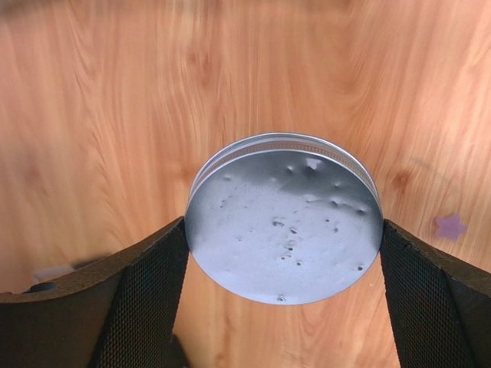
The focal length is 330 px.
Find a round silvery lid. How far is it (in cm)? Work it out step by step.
Position in the image: (283, 216)
Edges: (185, 219), (382, 219)
Apparent size = 382 − 185 = 197 px
Real size ≈ 8.1 cm
Depth = focal length × real size / apparent size = 330 × 8.1 / 197 = 13.6 cm
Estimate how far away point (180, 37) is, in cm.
24.3
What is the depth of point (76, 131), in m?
0.30
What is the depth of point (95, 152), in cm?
29.9
